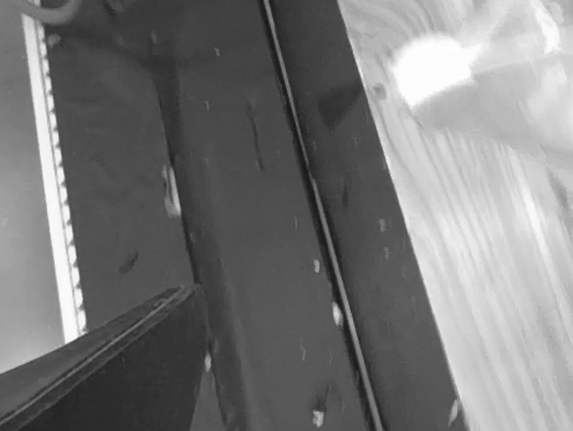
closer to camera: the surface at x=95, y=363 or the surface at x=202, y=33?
surface at x=95, y=363
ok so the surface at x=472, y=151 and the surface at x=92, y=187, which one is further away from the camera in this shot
surface at x=92, y=187
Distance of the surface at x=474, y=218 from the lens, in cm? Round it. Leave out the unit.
35
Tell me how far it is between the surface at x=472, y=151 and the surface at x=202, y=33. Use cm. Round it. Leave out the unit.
16
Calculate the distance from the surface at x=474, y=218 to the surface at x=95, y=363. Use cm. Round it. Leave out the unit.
26
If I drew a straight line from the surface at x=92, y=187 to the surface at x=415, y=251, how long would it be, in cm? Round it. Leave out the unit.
17
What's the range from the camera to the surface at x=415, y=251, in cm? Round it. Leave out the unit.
35
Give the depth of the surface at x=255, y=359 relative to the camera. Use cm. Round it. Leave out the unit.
36
